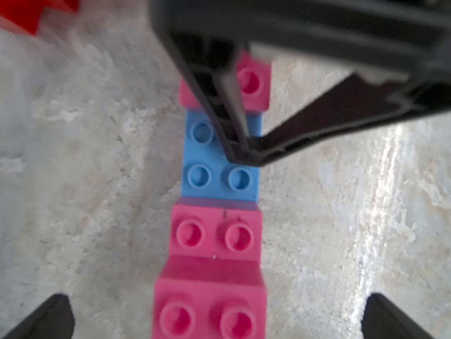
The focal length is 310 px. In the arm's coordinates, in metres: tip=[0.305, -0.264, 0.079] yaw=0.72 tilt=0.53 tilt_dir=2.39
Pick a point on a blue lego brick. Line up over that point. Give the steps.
Blue lego brick: at (213, 178)
Where the gripper would land: (218, 305)
Error right in the picture ≈ -0.004 m
Error up in the picture ≈ 0.034 m
Picture right, in the arm's axes = (cos(yaw), sin(yaw)) = (cos(0.72), sin(0.72)) = (0.752, 0.659)
Picture up, in the arm's axes = (-sin(yaw), cos(yaw)) = (-0.659, 0.752)
Move = error right · picture right + error up · picture up = -0.004 · (0.752, 0.659) + 0.034 · (-0.659, 0.752) = (-0.025, 0.023) m
Goal = tip + move = (0.305, -0.264) + (-0.025, 0.023) = (0.280, -0.241) m
Length of the move = √((-0.025)² + 0.023²) = 0.034 m
Already lined up (within 0.02 m)? 0.034 ≥ 0.02, so no
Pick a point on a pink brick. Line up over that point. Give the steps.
Pink brick: at (211, 294)
Where the gripper would land: (218, 305)
Error right in the picture ≈ -0.001 m
Error up in the picture ≈ 0.006 m
Picture right, in the arm's axes = (cos(yaw), sin(yaw)) = (cos(0.72), sin(0.72)) = (0.752, 0.659)
Picture up, in the arm's axes = (-sin(yaw), cos(yaw)) = (-0.659, 0.752)
Move = error right · picture right + error up · picture up = -0.001 · (0.752, 0.659) + 0.006 · (-0.659, 0.752) = (-0.005, 0.004) m
Goal = tip + move = (0.305, -0.264) + (-0.005, 0.004) = (0.300, -0.260) m
Length of the move = √((-0.005)² + 0.004²) = 0.006 m
Already lined up (within 0.02 m)? 0.006 < 0.02, so yes
